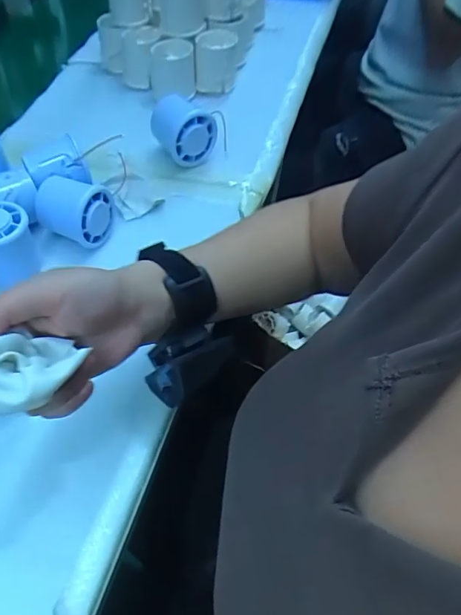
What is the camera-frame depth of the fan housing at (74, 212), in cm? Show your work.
Opposite edges: (35, 212), (114, 212)
Physical size across the view ~ 7.5 cm
Apparent size = 114 - 35 = 79 px
Focal length ~ 450 px
Depth = focal length * physical size / apparent size = 450 * 7.5 / 79 = 42.7 cm
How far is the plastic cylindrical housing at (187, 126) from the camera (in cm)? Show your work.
Opposite edges: (151, 114), (213, 149)
Physical size across the view ~ 7.8 cm
Apparent size = sqrt((213 - 151)**2 + (149 - 114)**2) = 71 px
Depth = focal length * physical size / apparent size = 450 * 7.8 / 71 = 49.4 cm
